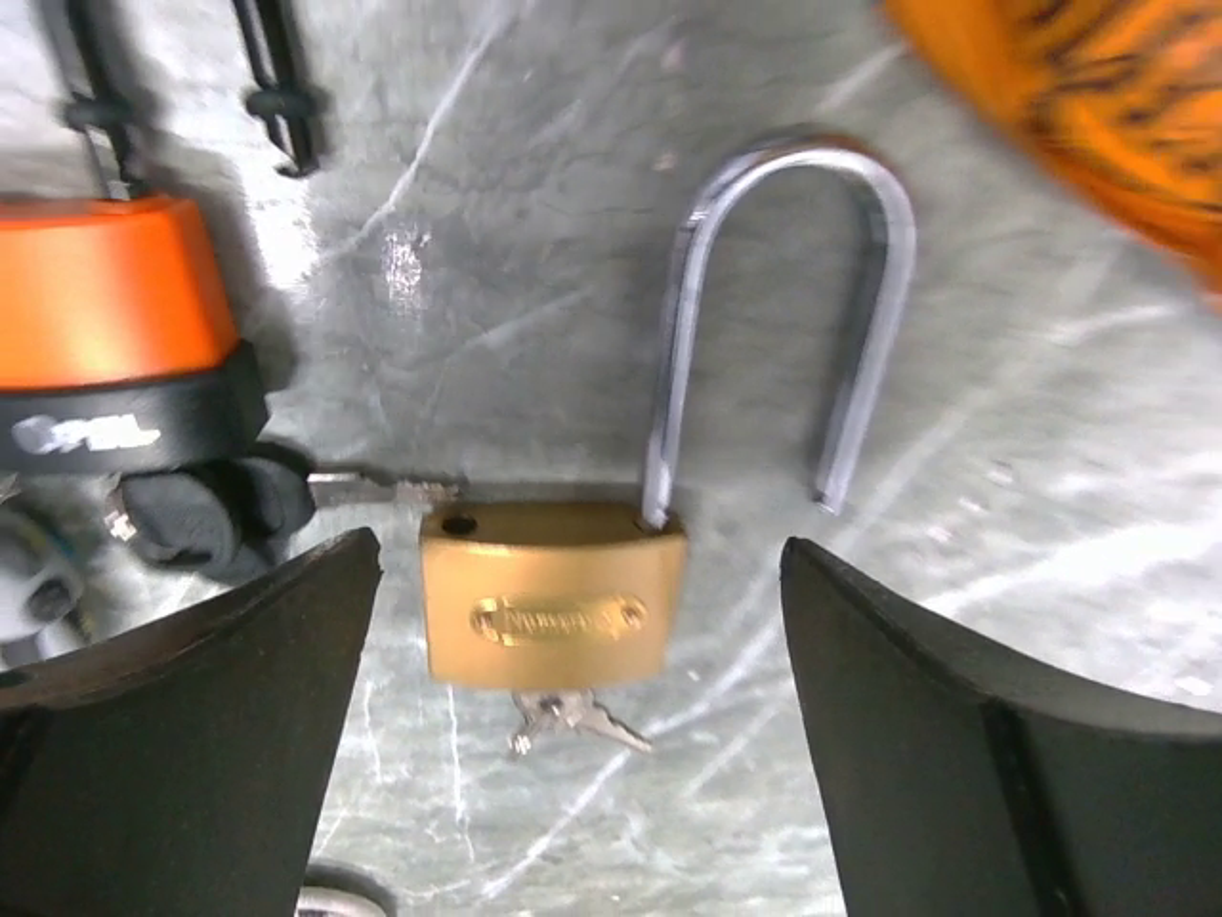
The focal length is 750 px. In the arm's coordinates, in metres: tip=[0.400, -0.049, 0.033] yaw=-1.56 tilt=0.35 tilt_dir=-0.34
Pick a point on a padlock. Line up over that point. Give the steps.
Padlock: pixel (548, 597)
Spot straight below the gripper: (574, 513)
Error right in the image ~ -0.006 m
Error up in the image ~ -0.017 m
Image right, in the arm's axes = (cos(yaw), sin(yaw)) = (cos(-1.56), sin(-1.56)) = (0.011, -1.000)
Image up, in the arm's axes = (-sin(yaw), cos(yaw)) = (1.000, 0.011)
Move = error right * image right + error up * image up = -0.006 * (0.011, -1.000) + (-0.017) * (1.000, 0.011) = (-0.017, 0.006) m
Target = tip + move = (0.400, -0.049) + (-0.017, 0.006) = (0.383, -0.043) m
Distance to move = sqrt((-0.017)**2 + 0.006**2) = 0.018 m
Lined up before the move (within 0.02 m)? 0.018 < 0.02, so yes
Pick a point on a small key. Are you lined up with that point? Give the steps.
Small key: pixel (548, 711)
Spot straight below the gripper: (574, 513)
Error right in the image ~ -0.008 m
Error up in the image ~ -0.072 m
Image right, in the arm's axes = (cos(yaw), sin(yaw)) = (cos(-1.56), sin(-1.56)) = (0.011, -1.000)
Image up, in the arm's axes = (-sin(yaw), cos(yaw)) = (1.000, 0.011)
Move = error right * image right + error up * image up = -0.008 * (0.011, -1.000) + (-0.072) * (1.000, 0.011) = (-0.072, 0.007) m
Target = tip + move = (0.400, -0.049) + (-0.072, 0.007) = (0.328, -0.042) m
Distance to move = sqrt((-0.072)**2 + 0.007**2) = 0.072 m
Lined up (within 0.02 m)? 0.072 >= 0.02, so no
